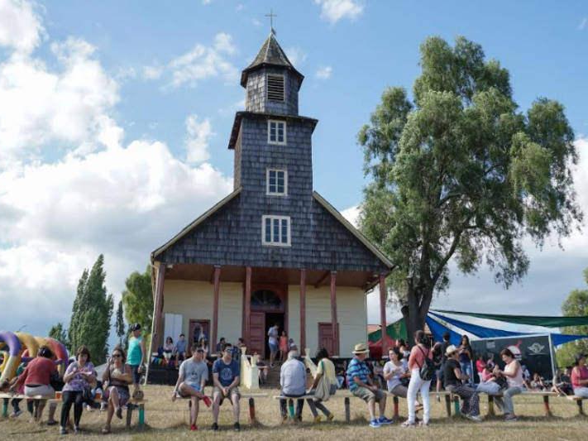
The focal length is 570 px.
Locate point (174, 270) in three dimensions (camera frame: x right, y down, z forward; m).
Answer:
(-4.70, 1.99, 22.81)

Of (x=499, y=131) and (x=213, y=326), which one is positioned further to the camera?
(x=499, y=131)

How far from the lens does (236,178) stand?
24784mm

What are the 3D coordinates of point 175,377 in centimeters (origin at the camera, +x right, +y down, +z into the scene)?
(-379, 504, 1852)

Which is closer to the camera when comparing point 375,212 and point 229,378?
point 229,378

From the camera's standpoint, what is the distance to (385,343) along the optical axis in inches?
831

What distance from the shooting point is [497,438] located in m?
8.28

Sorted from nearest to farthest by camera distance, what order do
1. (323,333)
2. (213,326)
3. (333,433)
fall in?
(333,433), (213,326), (323,333)

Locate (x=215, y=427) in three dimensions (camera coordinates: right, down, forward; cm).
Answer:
(-128, 337, 940)

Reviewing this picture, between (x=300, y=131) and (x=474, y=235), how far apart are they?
9357 mm

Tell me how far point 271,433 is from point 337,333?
48.6ft

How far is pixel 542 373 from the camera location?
18871 millimetres

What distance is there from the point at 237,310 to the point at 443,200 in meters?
10.4

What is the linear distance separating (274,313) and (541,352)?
10.8 m

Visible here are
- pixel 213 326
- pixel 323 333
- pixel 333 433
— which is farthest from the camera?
pixel 323 333

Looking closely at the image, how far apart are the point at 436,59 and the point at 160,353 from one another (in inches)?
728

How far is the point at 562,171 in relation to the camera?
2533cm

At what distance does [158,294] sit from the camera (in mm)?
21062

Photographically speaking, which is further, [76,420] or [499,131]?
[499,131]

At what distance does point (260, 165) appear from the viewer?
23.5 m

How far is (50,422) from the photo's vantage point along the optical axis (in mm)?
9891

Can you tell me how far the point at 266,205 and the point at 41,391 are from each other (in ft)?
45.6

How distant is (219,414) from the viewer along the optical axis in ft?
36.0
